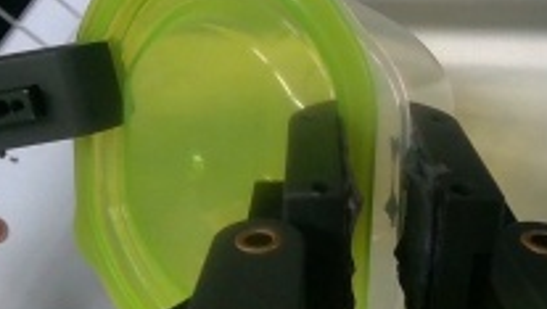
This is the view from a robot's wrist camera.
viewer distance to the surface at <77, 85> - 15.4 cm.
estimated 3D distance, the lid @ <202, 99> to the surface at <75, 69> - 3.5 cm.
